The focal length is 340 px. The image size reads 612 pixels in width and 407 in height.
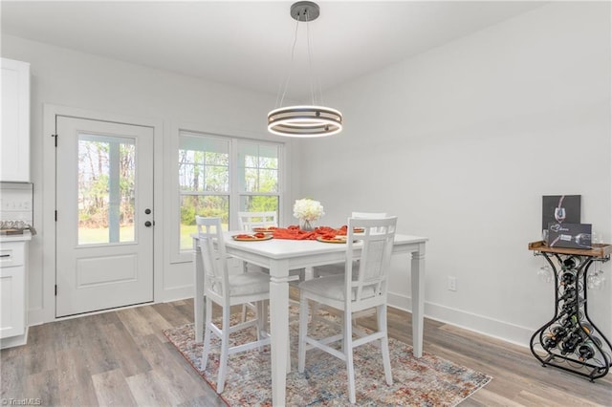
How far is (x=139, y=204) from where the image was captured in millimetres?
3727

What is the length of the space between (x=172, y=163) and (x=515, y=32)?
3.59 meters

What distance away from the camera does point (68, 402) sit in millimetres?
1910

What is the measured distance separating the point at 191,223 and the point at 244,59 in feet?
6.54

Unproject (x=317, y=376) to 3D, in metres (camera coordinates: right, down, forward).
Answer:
(0.08, 1.13, 2.21)

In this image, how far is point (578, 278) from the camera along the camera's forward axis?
224 cm

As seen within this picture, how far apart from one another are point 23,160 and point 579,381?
4465 mm

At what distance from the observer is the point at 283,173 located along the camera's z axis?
16.0 ft

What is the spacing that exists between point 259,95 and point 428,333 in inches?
140

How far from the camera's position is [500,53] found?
2.83m

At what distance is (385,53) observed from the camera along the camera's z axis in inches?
134

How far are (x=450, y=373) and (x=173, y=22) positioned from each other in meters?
3.40

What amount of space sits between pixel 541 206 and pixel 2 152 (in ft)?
14.3

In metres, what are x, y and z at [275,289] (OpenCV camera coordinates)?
(-0.16, 0.47, 1.81)

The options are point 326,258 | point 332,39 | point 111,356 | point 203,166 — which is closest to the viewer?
point 326,258

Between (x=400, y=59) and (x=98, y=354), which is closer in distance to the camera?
(x=98, y=354)

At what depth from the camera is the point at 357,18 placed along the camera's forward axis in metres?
2.75

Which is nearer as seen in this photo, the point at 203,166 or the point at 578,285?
the point at 578,285

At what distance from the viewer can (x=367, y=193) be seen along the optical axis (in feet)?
13.1

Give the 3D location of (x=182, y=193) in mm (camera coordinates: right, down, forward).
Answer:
(-1483, -120, 4039)

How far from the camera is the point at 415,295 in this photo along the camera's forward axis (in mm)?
2518

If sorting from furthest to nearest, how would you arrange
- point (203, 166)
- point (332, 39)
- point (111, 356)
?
point (203, 166)
point (332, 39)
point (111, 356)
